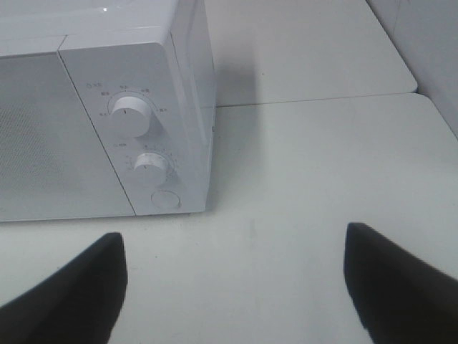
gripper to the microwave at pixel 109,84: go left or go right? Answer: Left
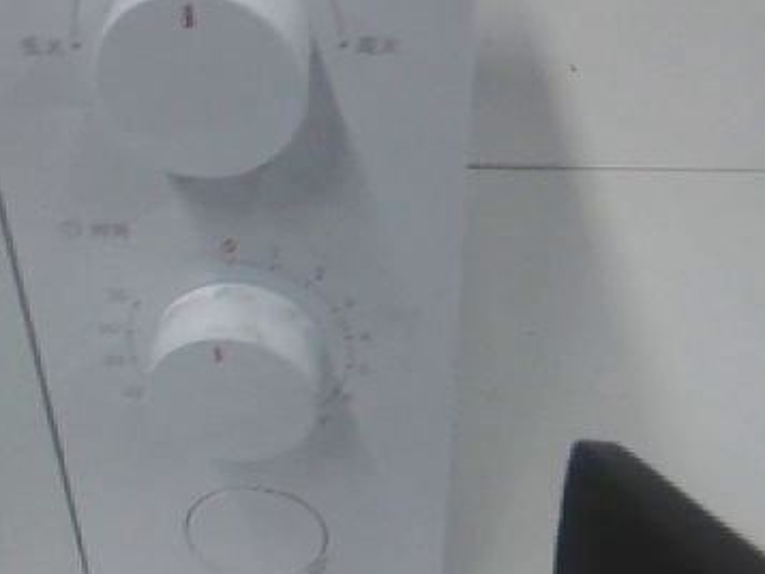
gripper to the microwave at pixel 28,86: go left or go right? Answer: Left
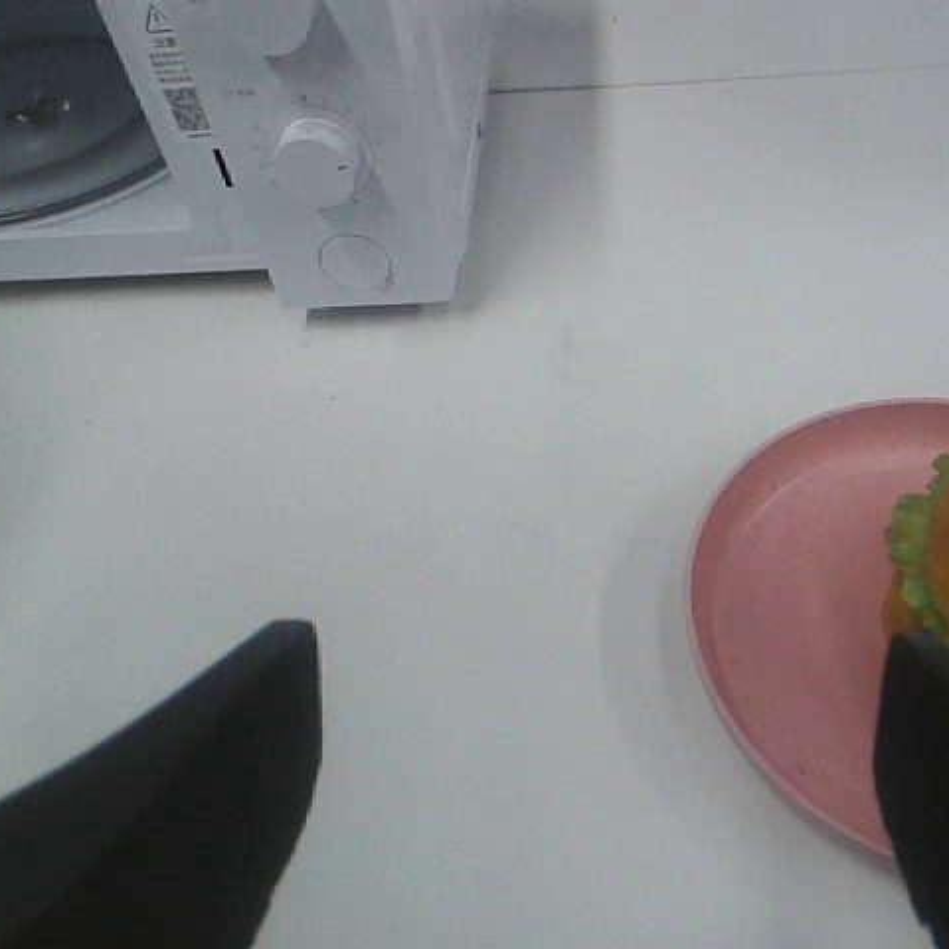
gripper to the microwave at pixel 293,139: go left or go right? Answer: Left
